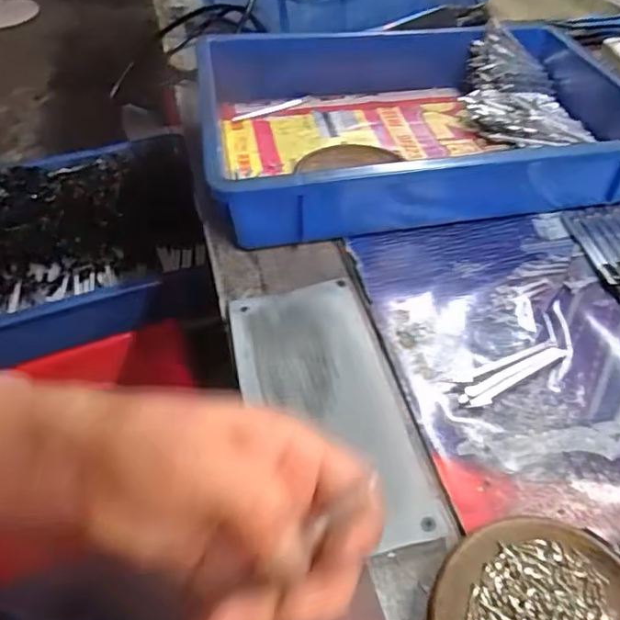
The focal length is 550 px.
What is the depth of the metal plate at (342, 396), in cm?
35.6
